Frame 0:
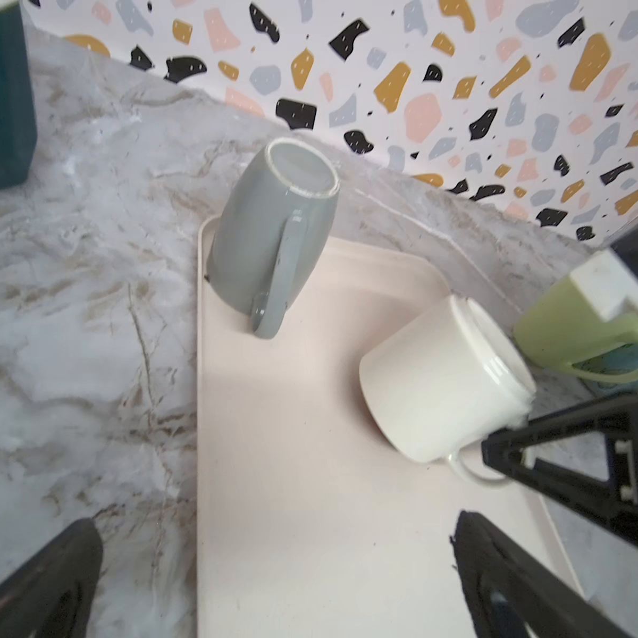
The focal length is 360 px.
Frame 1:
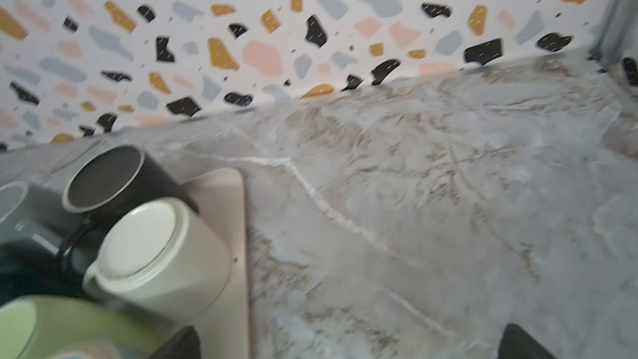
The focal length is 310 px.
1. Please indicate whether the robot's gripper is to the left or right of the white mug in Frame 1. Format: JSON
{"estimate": "right"}
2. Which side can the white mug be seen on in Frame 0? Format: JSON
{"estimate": "right"}
